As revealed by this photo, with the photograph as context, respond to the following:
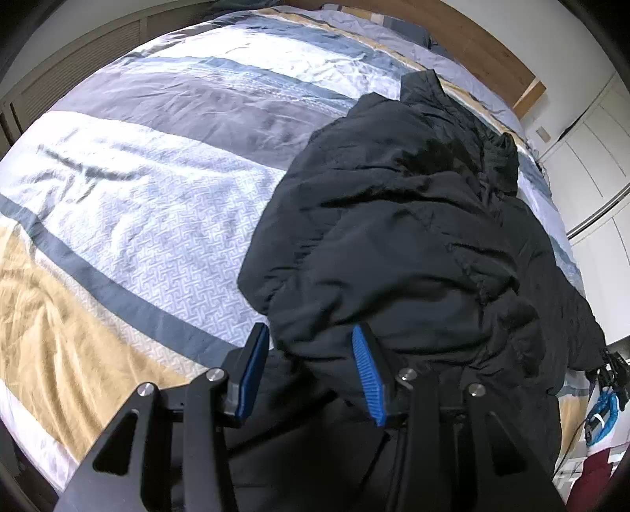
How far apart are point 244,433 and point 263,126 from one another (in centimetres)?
30.3

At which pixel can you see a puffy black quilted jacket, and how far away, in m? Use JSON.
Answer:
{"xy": [409, 244], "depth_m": 0.129}

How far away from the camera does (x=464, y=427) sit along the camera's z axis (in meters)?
0.051

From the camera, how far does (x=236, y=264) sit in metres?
0.182

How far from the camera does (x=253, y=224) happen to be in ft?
0.650

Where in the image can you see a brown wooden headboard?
(472, 35)

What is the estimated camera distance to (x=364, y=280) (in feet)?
0.401

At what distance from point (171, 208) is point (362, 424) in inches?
8.68

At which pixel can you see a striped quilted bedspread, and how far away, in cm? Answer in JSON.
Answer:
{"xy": [149, 220], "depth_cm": 17.3}

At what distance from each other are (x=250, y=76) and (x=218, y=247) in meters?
0.333

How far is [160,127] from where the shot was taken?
215mm

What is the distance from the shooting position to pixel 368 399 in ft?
0.255

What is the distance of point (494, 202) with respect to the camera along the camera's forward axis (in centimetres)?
26.2

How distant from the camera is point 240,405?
6.4cm

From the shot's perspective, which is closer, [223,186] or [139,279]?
[139,279]

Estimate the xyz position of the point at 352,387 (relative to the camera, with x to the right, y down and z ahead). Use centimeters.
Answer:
(2.1, 6.3, 11.2)

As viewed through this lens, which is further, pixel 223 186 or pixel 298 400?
pixel 223 186

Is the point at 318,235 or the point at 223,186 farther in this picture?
the point at 223,186

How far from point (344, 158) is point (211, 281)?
0.435 ft

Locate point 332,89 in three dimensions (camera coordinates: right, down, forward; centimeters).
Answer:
(3.6, -31.9, 35.5)
